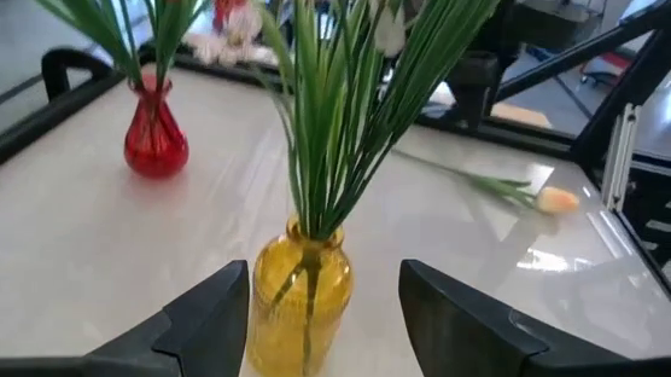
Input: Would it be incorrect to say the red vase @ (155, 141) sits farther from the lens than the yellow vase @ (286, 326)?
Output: No.
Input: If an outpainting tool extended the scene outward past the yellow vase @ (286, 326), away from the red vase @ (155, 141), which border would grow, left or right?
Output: Right.
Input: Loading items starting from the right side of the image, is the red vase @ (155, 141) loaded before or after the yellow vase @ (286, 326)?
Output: After.
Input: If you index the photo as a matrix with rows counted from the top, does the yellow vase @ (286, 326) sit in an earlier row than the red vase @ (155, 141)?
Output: No.
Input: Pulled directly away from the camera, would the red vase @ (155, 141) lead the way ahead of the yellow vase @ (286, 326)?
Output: Yes.
